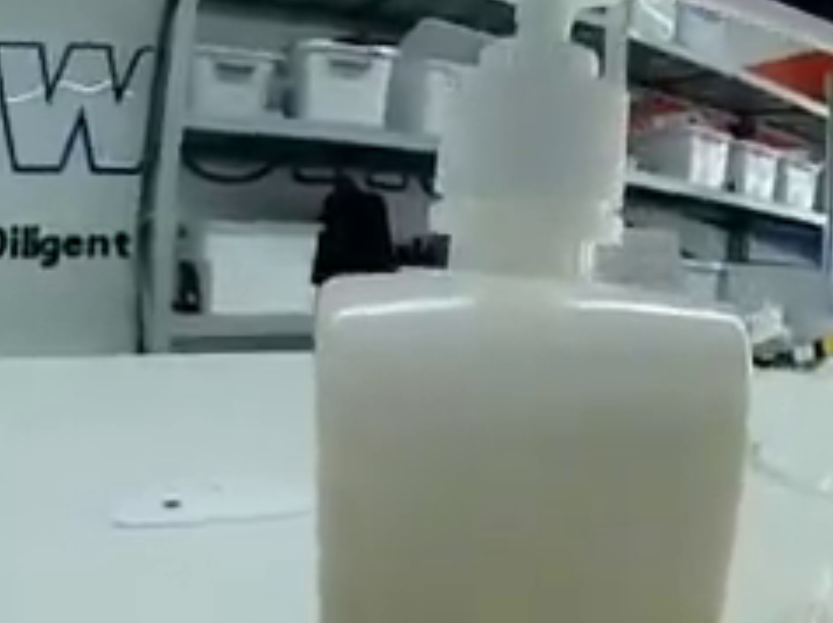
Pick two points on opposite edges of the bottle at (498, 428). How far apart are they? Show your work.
Physical size: about 5.3 cm
Edges: (320, 428), (743, 428)
Size in pixels = 743 - 320 = 423 px
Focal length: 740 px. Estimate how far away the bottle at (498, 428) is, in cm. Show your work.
Distance from the camera = focal length * physical size / size in pixels = 740 * 5.3 / 423 = 9.3 cm
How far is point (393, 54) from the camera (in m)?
2.030
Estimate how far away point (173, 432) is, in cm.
48.3
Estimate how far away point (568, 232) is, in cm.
10.5
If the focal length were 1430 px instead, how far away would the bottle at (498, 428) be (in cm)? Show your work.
Distance from the camera = focal length * physical size / size in pixels = 1430 * 5.3 / 423 = 17.9 cm
